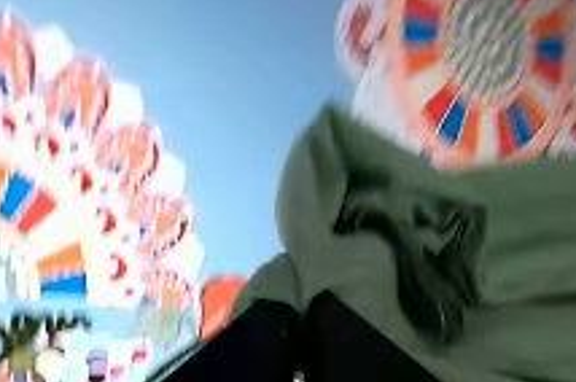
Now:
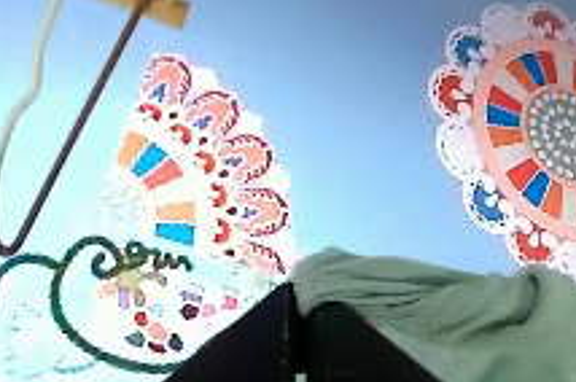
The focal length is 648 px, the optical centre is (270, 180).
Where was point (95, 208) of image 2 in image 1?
out of view
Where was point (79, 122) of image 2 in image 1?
out of view
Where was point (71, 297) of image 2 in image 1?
out of view
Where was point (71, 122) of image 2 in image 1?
out of view
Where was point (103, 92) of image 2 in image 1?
out of view
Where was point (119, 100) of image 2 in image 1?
out of view
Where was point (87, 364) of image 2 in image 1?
out of view
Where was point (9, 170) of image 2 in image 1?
out of view
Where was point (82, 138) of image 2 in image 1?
out of view
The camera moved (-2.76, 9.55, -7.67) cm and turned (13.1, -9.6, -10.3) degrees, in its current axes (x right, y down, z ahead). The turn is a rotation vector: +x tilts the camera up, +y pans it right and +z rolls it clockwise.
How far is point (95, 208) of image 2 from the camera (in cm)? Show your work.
In image 1: out of view, so can't triangulate
Depth: about 49.7 cm
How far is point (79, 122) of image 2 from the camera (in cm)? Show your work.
In image 1: out of view, so can't triangulate
Depth: about 51.3 cm
